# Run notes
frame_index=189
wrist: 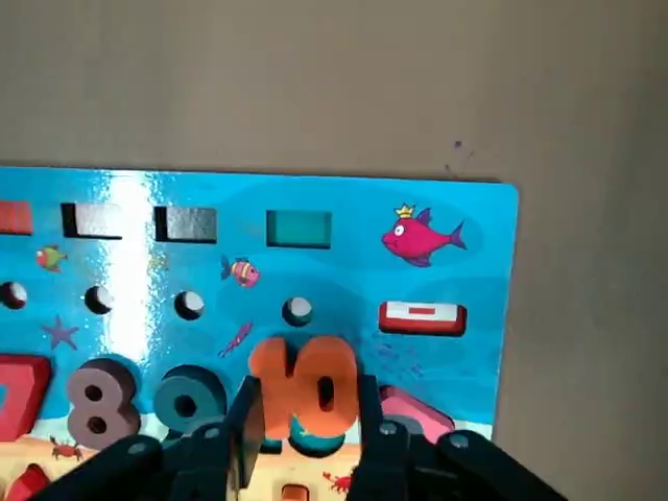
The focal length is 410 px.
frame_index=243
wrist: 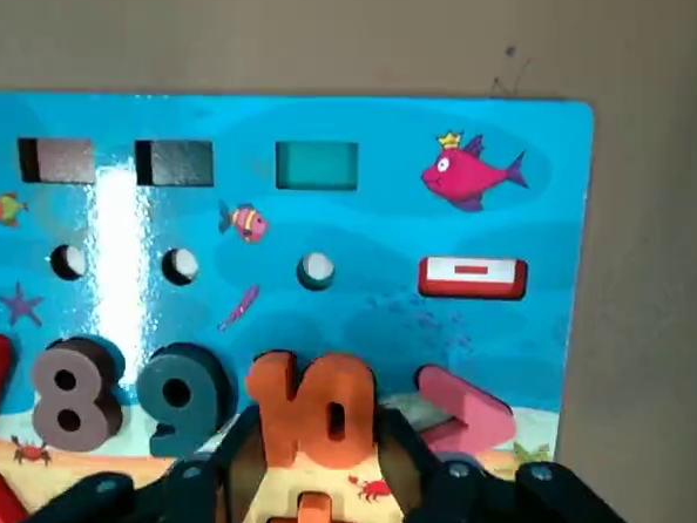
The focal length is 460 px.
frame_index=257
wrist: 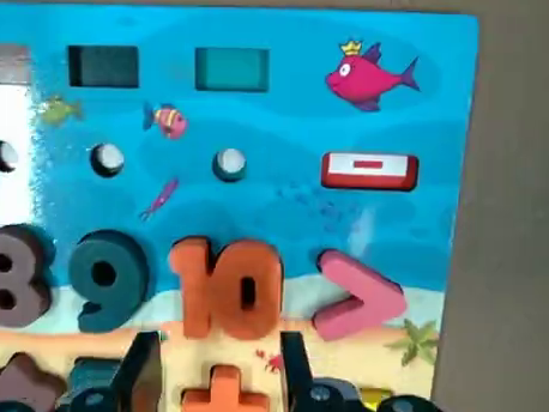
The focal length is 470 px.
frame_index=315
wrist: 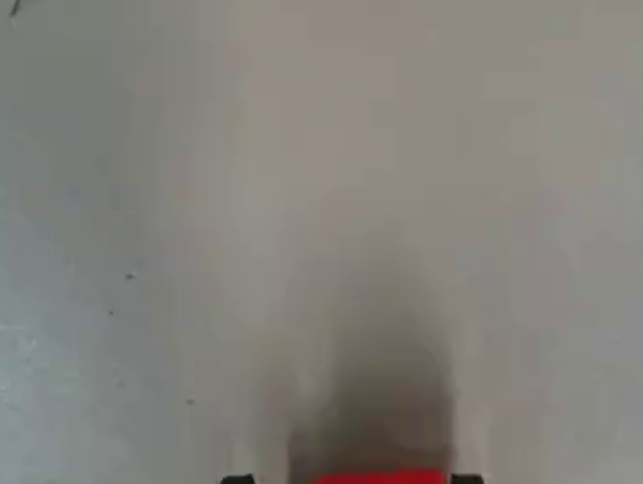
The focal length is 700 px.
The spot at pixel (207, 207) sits 16.3 cm from the camera.
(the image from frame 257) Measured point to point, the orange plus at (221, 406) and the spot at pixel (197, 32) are 14.0 cm apart.
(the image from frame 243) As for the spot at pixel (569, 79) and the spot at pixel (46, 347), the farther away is the spot at pixel (46, 347).
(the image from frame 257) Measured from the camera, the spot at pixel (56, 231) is 17.0 cm away.
